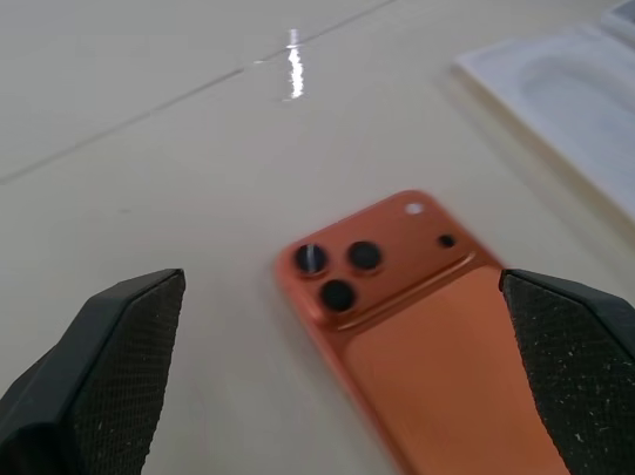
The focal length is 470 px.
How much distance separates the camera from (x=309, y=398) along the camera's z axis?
15.3 centimetres

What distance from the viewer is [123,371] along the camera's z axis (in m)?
0.068

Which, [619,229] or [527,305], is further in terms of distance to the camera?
[619,229]

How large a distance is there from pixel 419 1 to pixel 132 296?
31.4cm

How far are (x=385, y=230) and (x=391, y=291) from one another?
0.029 metres

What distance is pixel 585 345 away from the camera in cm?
7.5

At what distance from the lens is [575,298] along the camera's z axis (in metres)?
0.078

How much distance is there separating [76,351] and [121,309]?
0.41 inches

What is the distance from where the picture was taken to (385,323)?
16.4 centimetres

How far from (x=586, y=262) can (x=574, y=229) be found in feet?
0.055

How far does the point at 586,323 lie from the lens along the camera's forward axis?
0.244 feet

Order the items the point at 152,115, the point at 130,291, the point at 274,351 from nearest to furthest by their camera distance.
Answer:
the point at 130,291
the point at 274,351
the point at 152,115

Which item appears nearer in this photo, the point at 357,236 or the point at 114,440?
the point at 114,440

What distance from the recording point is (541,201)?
204mm

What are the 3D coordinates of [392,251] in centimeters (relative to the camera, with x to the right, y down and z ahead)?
(2.9, 0.6, 18.2)

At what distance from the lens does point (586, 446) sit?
0.243 feet

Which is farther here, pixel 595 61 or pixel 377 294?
pixel 595 61

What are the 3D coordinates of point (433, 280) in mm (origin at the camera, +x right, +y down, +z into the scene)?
(43, 16, 174)

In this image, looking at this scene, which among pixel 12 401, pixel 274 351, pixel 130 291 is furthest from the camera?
pixel 274 351

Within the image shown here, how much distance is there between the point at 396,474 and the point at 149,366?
0.090 metres

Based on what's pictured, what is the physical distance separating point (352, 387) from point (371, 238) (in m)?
0.060

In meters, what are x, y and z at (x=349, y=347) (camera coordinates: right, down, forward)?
(0.011, 0.038, 0.160)

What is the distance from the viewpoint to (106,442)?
62 millimetres
